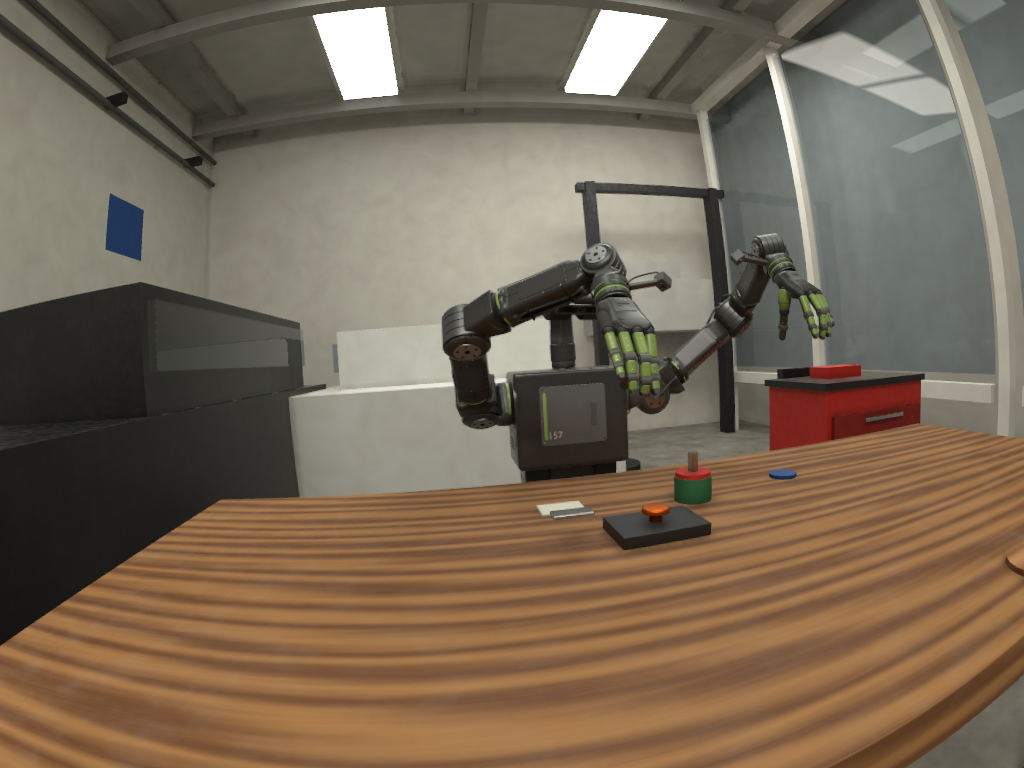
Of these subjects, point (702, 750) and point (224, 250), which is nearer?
point (702, 750)

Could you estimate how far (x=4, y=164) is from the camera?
7.045ft

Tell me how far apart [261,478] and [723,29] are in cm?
579.6

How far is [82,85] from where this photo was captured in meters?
2.807

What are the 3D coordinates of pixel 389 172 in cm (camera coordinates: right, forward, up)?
(-167.3, 634.9, 288.9)

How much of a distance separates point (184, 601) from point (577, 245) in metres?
6.709

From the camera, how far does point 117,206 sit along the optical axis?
3.844m

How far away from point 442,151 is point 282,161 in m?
2.295

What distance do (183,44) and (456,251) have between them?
4323 millimetres

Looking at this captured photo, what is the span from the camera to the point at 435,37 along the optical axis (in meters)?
4.663

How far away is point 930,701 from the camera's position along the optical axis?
0.237 m

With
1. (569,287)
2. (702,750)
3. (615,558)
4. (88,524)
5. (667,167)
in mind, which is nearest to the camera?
(702,750)

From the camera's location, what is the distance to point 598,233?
18.791 feet

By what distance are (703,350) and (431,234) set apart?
5.774 meters

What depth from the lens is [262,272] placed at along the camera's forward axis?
20.320 feet

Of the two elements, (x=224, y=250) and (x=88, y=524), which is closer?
(x=88, y=524)

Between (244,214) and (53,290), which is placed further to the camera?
(244,214)

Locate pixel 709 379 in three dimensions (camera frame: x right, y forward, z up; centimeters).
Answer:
(290.7, 704.9, 6.6)

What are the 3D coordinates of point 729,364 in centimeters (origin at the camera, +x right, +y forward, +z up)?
(276.5, 601.4, 24.8)

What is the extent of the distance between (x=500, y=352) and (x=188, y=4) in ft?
15.289

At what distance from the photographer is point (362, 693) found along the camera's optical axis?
365 millimetres

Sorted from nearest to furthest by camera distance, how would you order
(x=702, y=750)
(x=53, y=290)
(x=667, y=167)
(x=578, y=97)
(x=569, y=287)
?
(x=702, y=750) < (x=569, y=287) < (x=53, y=290) < (x=578, y=97) < (x=667, y=167)

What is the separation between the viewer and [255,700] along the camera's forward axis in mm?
337
